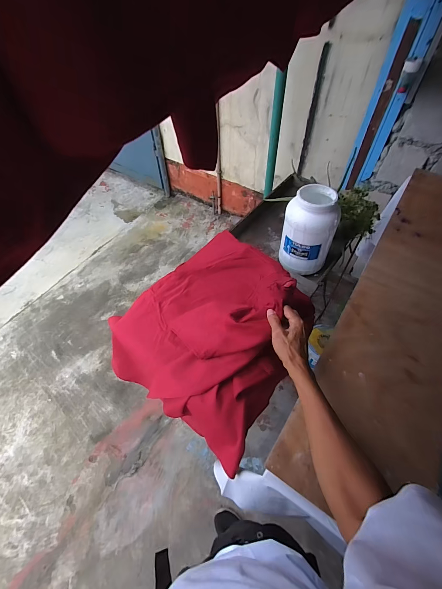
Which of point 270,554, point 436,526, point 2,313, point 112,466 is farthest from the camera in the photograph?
point 2,313

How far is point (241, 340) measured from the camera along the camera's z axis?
1.994 ft

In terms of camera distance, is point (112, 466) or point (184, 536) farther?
point (112, 466)

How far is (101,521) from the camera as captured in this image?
3.959 ft

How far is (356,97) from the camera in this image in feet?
4.083

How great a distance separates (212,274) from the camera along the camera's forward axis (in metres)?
0.833

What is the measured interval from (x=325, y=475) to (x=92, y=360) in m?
1.558

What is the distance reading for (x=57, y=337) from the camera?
1743 millimetres

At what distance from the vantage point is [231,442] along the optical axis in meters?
0.596

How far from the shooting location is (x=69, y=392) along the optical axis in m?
1.548

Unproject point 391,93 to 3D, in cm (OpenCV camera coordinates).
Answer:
(69.0, -81.3, 109.3)

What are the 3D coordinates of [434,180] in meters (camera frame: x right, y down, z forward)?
(0.808, -0.433, 1.024)

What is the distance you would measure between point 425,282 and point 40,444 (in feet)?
5.978

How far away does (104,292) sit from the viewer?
6.438 feet

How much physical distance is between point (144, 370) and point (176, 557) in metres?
0.973

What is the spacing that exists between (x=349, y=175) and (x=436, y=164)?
1.286 ft

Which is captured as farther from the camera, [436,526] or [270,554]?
[270,554]

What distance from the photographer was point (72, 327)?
1.798 meters

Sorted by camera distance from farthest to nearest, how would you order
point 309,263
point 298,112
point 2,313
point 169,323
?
1. point 2,313
2. point 298,112
3. point 309,263
4. point 169,323

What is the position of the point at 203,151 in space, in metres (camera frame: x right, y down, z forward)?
(-0.014, -0.116, 0.219)

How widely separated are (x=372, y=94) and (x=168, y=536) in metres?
2.095

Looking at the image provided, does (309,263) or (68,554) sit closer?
(309,263)

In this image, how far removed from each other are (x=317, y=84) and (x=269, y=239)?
0.898 m
